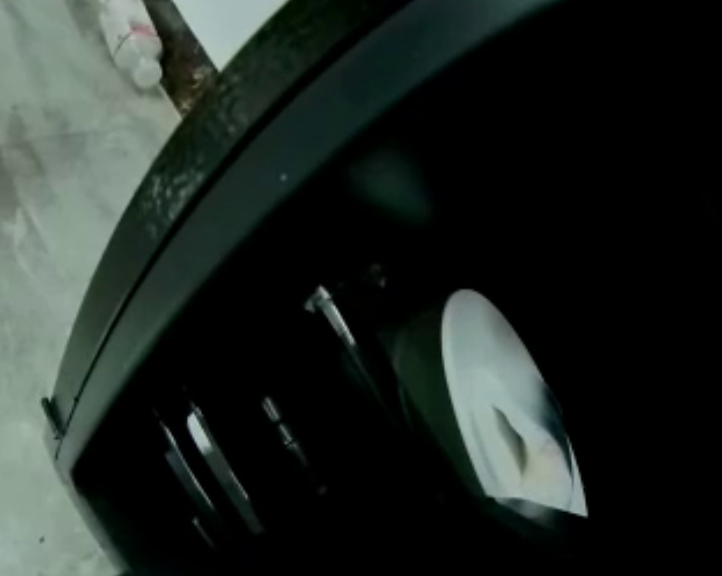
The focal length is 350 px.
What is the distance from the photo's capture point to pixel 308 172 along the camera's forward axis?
5.3 centimetres

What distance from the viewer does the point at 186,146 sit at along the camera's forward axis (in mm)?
65

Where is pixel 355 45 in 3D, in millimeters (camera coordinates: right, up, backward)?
(-2, 35, -46)

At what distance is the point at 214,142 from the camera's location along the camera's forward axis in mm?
61

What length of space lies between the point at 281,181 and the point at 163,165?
0.107 ft

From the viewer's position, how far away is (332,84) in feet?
0.16

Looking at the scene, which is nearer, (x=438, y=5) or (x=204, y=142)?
(x=438, y=5)

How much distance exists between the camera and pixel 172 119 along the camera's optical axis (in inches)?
18.54

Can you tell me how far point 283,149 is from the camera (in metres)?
0.05

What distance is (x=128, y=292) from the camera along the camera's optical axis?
0.08m

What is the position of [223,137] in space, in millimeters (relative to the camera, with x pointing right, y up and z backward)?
(-24, 26, -60)

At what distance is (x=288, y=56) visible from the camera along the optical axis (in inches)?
2.04

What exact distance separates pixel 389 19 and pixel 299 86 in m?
0.02

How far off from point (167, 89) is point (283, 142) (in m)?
0.57

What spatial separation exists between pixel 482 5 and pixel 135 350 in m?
0.10

